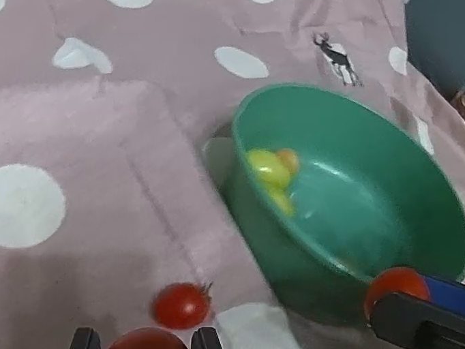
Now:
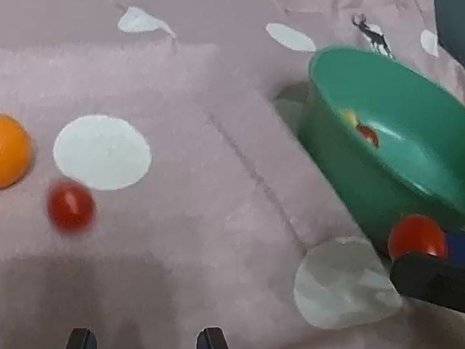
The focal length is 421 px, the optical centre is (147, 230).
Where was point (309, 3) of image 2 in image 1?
[267, 23]
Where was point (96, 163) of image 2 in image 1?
[10, 219]
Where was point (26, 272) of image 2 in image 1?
out of view
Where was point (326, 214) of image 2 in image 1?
[238, 277]
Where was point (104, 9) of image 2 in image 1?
[45, 39]
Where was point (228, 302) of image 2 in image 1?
out of view
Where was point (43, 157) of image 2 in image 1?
out of view
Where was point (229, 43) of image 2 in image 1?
[171, 73]
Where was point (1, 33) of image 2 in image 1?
out of view
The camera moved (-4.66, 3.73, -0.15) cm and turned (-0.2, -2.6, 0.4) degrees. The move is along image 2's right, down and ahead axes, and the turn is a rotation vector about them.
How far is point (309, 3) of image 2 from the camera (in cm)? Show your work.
Match in image 1: (267, 23)
Lens distortion: too large to triangulate
Depth by eye: about 53.1 cm
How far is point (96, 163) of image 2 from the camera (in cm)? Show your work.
Match in image 1: (10, 219)
Lens distortion: too large to triangulate
Depth by eye: about 28.1 cm
